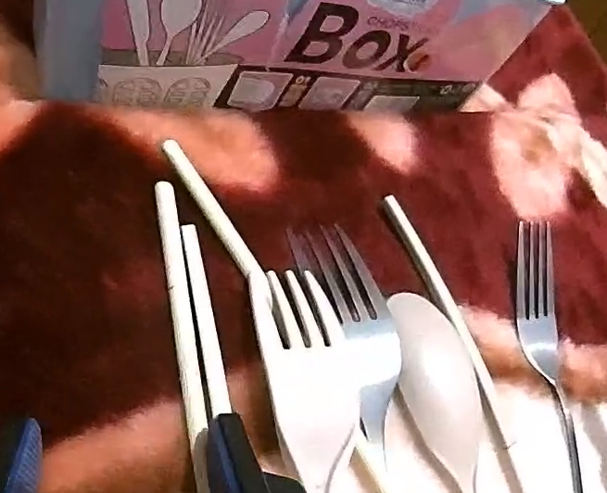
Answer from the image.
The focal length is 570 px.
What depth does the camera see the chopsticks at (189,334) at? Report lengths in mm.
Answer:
138
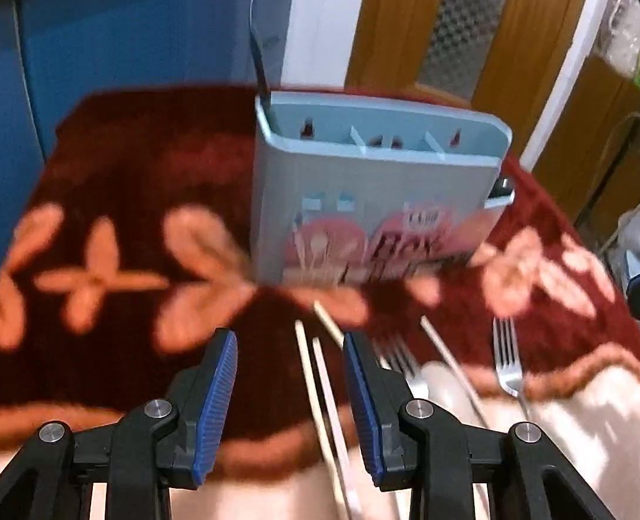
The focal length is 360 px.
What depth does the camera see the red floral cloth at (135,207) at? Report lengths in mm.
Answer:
263
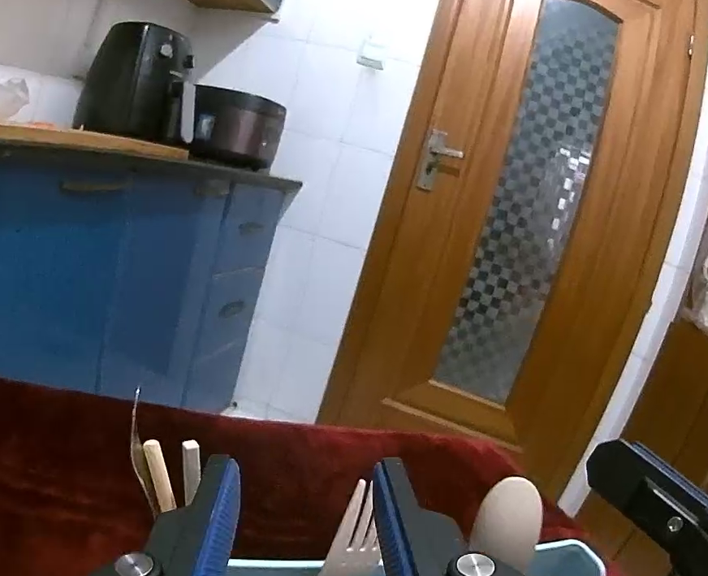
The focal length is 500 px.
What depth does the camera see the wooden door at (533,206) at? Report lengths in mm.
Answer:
1407
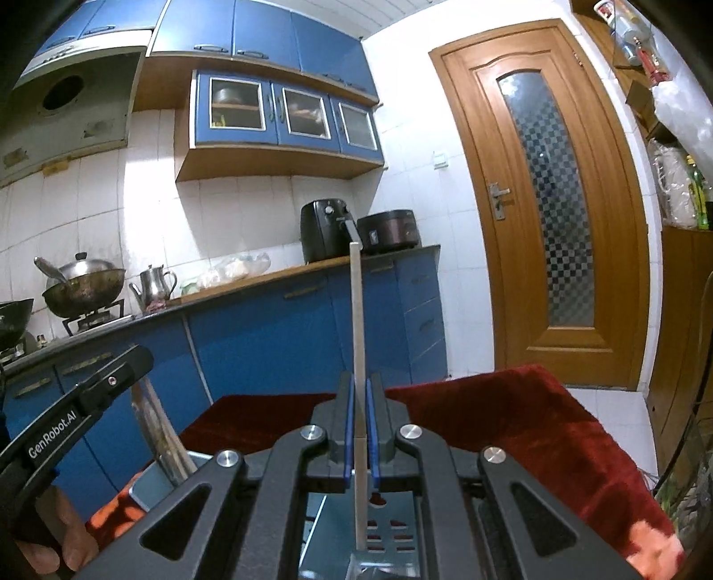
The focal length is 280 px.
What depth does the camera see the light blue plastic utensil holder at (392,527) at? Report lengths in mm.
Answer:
130
